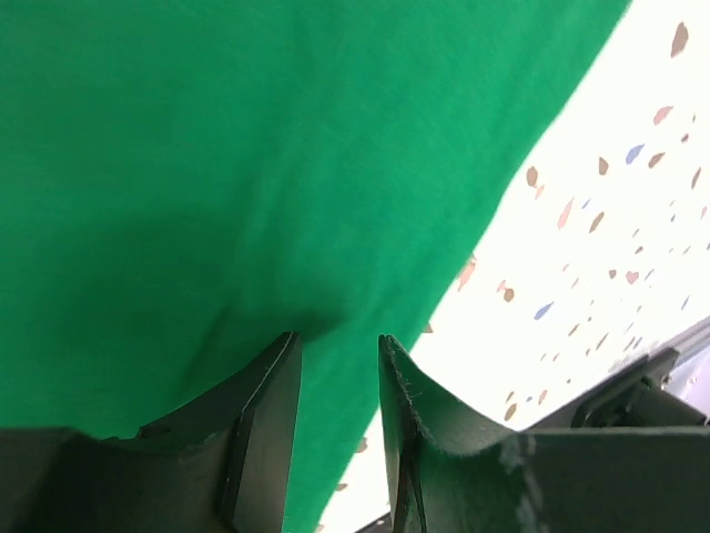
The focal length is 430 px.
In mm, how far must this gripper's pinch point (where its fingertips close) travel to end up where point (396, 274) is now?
39

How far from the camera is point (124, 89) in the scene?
0.309 ft

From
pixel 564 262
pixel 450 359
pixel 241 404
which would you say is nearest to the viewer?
pixel 241 404

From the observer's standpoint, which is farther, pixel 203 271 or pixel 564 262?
pixel 564 262

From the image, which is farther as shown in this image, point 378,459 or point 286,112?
point 378,459

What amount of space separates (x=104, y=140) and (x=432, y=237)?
0.383ft

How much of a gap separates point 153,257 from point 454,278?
0.415 feet

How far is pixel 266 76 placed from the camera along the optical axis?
4.32 inches

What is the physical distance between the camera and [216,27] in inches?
3.88

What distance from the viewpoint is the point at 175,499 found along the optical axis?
0.168ft

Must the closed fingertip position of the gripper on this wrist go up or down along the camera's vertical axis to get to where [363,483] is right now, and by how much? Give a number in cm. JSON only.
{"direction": "down", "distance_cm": 9.1}

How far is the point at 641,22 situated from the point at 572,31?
0.052 metres

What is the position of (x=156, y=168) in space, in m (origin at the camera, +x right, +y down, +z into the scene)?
(-0.050, -0.025, 0.105)

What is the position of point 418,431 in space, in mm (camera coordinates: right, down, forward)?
(9, 27, 71)

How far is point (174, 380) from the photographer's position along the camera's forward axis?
0.135 meters

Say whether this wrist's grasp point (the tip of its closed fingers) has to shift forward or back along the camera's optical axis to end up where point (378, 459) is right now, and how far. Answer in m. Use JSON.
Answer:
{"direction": "forward", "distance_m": 0.083}

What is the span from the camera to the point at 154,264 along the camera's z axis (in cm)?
11.5

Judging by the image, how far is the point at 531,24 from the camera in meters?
0.152

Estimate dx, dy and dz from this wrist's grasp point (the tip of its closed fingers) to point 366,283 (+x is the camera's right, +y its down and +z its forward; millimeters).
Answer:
(10, -19, 16)

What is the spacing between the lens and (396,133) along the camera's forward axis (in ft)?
0.463

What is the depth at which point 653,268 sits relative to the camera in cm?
34.8

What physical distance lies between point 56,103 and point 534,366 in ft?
0.967

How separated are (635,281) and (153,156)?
353 millimetres

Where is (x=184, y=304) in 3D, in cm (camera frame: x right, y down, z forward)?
(-5.2, 1.0, 12.6)

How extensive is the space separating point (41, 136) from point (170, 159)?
0.026 meters

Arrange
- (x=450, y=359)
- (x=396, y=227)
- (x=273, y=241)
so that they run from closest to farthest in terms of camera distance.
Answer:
(x=273, y=241), (x=396, y=227), (x=450, y=359)

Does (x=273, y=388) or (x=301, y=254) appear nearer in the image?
(x=273, y=388)
